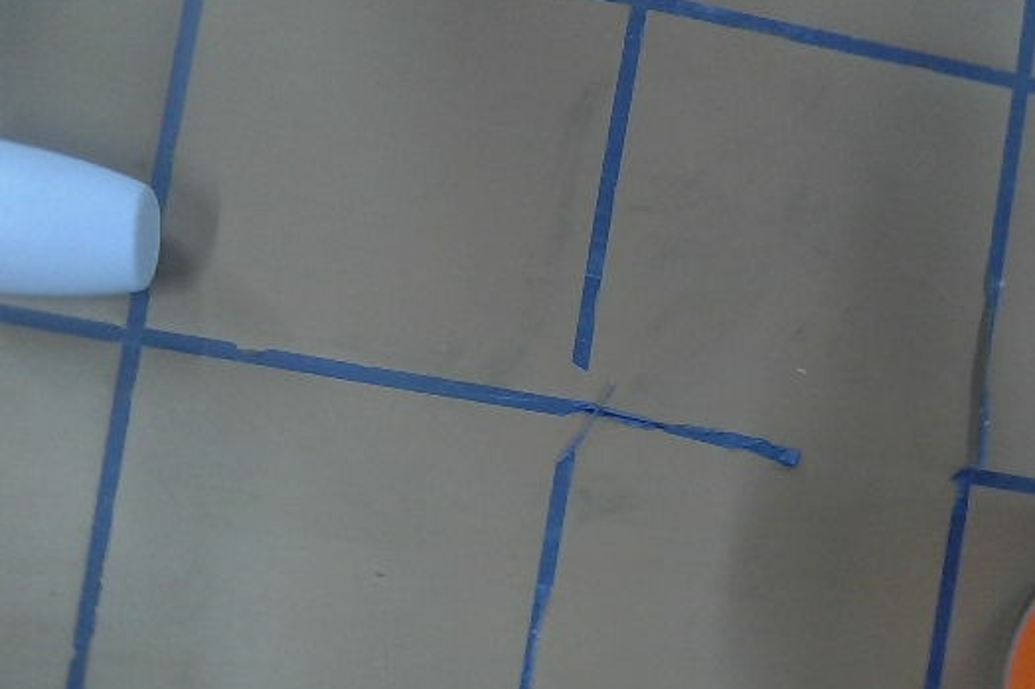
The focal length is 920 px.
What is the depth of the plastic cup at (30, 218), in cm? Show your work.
True span: about 6.9 cm
Edge pixels: (27, 292), (34, 148)
Span in pixels = sqrt((34 - 27)^2 + (292 - 148)^2) = 144 px
Depth = focal length * true span / span in pixels = 920 * 6.9 / 144 = 44.1 cm
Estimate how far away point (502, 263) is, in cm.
52.0
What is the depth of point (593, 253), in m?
0.525
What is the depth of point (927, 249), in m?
0.545
